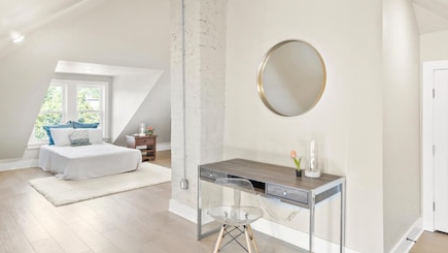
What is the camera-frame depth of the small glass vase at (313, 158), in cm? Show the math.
Edge pixels: (312, 139), (312, 178)
True span across the view: about 33.9 cm
Span in pixels = 178 - 139 = 39 px
Focal length: about 300 px
Distance from the camera = focal length * true span / span in pixels = 300 * 33.9 / 39 = 260.8 cm
